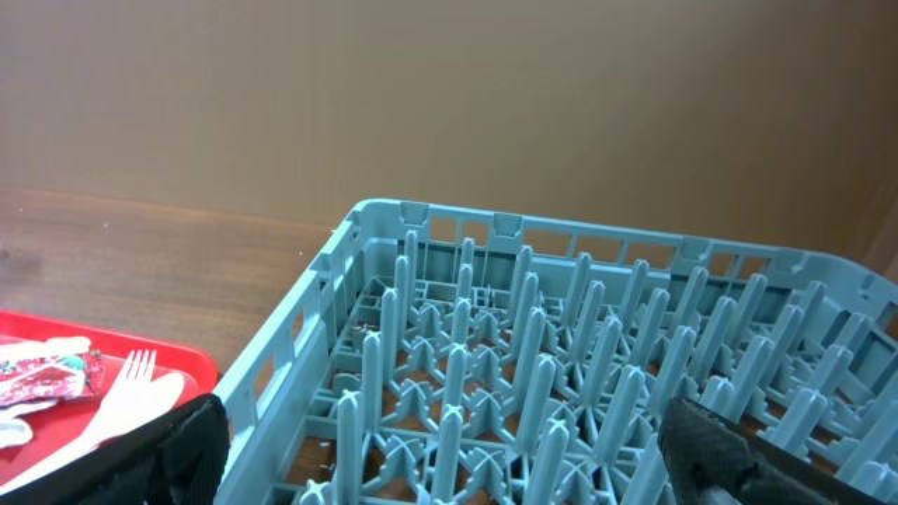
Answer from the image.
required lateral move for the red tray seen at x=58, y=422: left
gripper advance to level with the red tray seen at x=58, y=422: 0.152 meters
